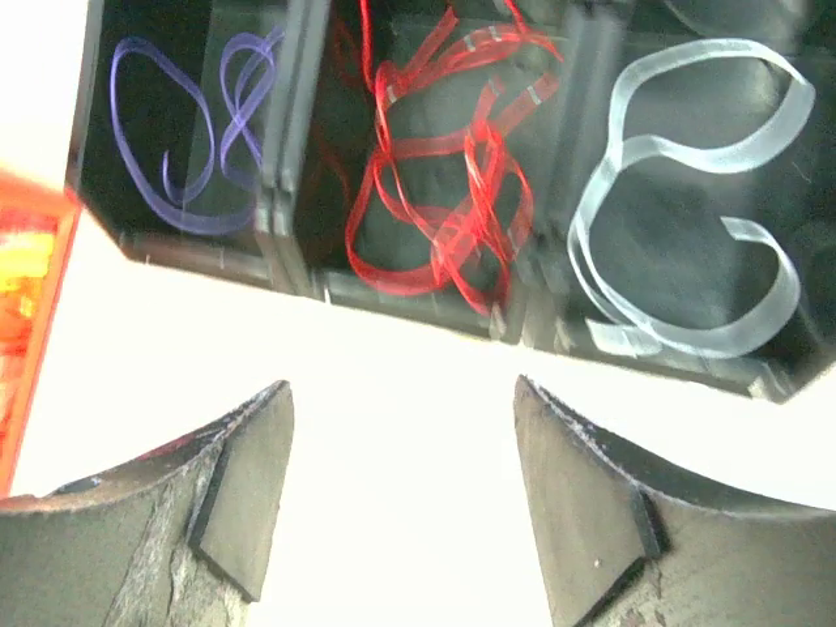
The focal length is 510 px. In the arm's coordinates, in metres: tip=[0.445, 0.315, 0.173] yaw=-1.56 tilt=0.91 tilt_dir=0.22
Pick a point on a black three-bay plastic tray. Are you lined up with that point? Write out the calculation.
Black three-bay plastic tray: at (282, 196)
Where the gripper would land if it went straight down: (474, 357)
Gap right in the picture ≈ -0.074 m
Gap up in the picture ≈ 0.074 m
Picture right, in the arm's axes = (cos(yaw), sin(yaw)) = (cos(-1.56), sin(-1.56)) = (0.011, -1.000)
Picture up, in the arm's axes = (-sin(yaw), cos(yaw)) = (1.000, 0.011)
Move = gap right · picture right + gap up · picture up = -0.074 · (0.011, -1.000) + 0.074 · (1.000, 0.011) = (0.073, 0.075) m
Goal = tip + move = (0.445, 0.315) + (0.073, 0.075) = (0.518, 0.390) m
Distance to move = √(0.073² + 0.075²) = 0.105 m
Lined up (within 0.02 m)? 0.105 ≥ 0.02, so no
